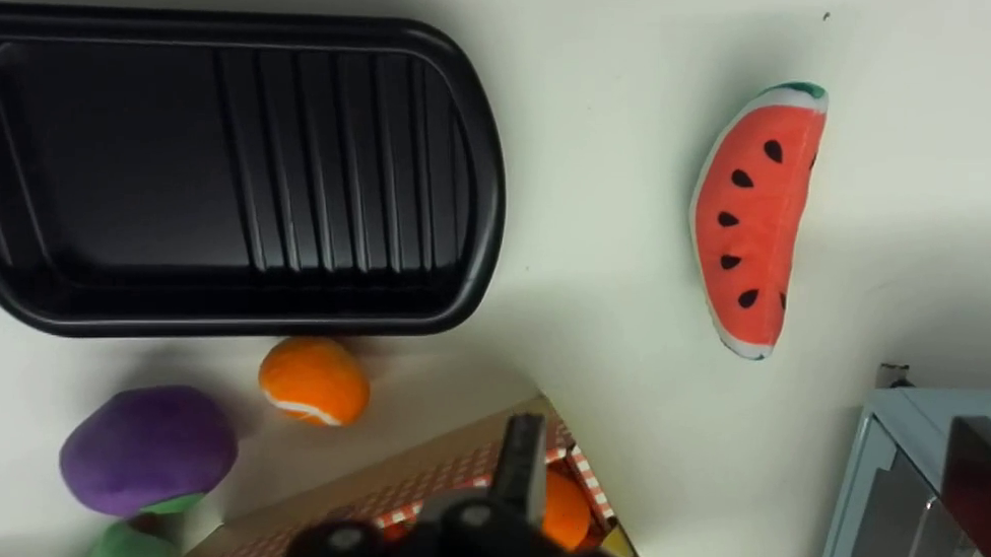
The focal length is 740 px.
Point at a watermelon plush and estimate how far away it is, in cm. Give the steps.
Pixel: (750, 192)
Endpoints: (722, 337), (774, 87)
Size in the image = sqrt((774 - 722)^2 + (337 - 87)^2) = 255 px
True size ≈ 12.6 cm
Depth = focal length * true size / size in the image = 740 * 12.6 / 255 = 36.6 cm
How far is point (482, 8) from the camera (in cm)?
35.2
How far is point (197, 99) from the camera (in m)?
0.35
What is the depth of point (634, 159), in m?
0.39
